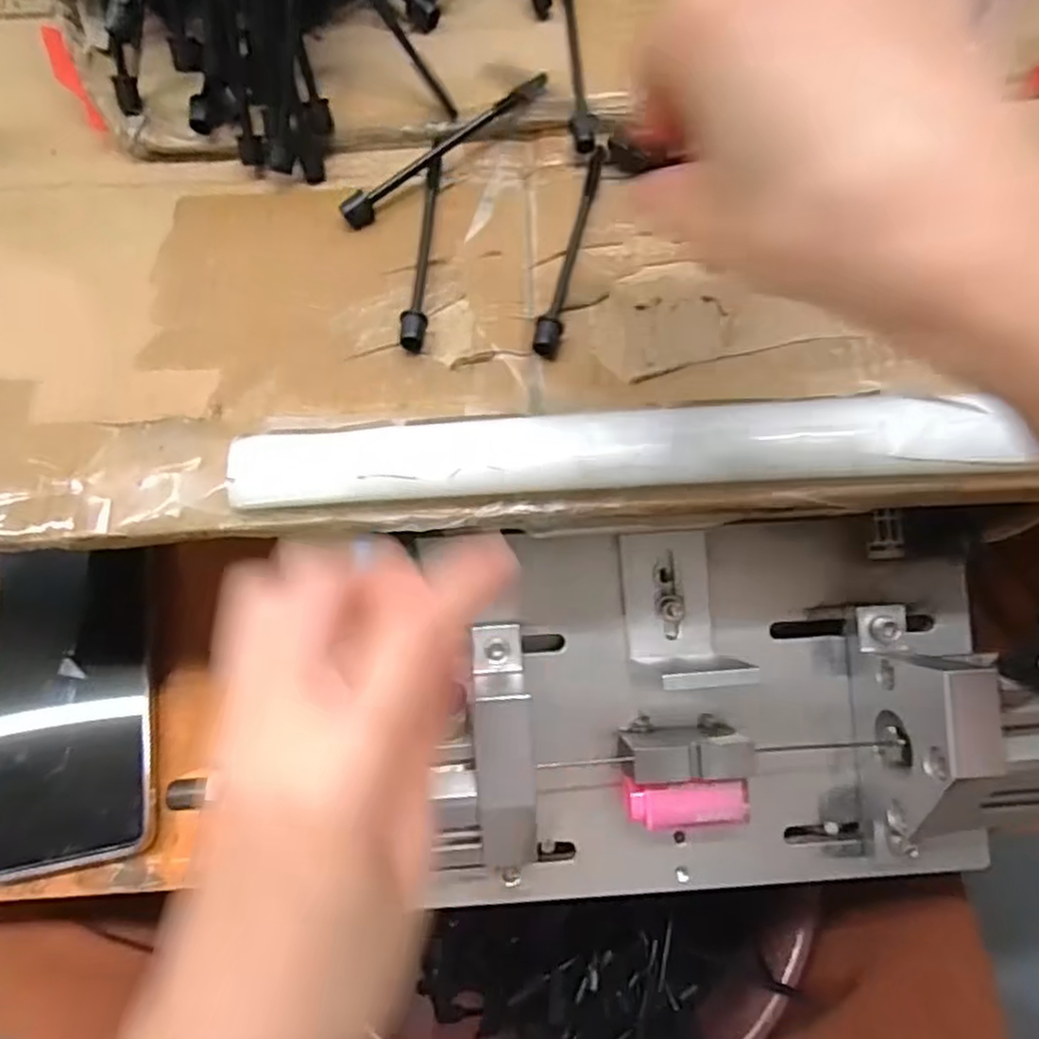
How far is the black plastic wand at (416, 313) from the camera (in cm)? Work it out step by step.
Edge pixels: (429, 163), (412, 354)
Actual size ~ 7.5 cm
Size in pixels = sqrt((429 - 412)**2 + (354 - 163)**2) = 192 px
Focal length ~ 710 px
Distance from the camera = focal length * actual size / size in pixels = 710 * 7.5 / 192 = 27.7 cm
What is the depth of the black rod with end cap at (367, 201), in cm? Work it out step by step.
Edge pixels: (345, 222), (544, 73)
Actual size ~ 10.1 cm
Size in pixels = sqrt((544 - 345)**2 + (222 - 73)**2) = 249 px
Distance from the camera = focal length * actual size / size in pixels = 710 * 10.1 / 249 = 28.8 cm
